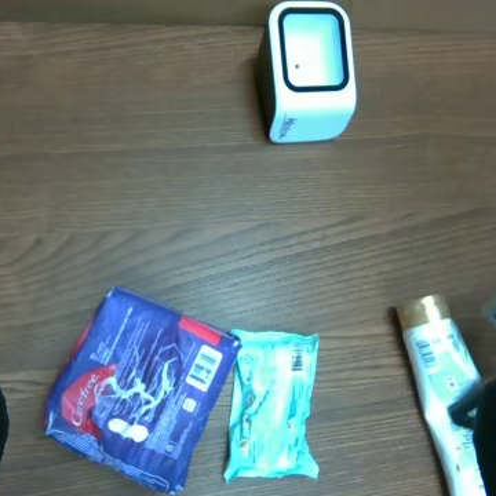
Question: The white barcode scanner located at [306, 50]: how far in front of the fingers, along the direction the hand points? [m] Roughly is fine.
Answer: 0.42

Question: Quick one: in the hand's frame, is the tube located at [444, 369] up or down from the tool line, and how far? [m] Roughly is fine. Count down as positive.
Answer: 0.21

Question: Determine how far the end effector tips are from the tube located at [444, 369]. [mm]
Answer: 381

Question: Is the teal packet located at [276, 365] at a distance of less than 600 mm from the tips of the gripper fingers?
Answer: yes

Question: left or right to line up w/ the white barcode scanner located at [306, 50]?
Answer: right

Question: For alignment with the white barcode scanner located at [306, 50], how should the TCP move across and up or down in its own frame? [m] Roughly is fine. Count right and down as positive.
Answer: [0.07, -0.05]

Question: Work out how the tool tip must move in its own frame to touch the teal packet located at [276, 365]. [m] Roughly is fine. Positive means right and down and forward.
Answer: [0.04, 0.20, 0.24]

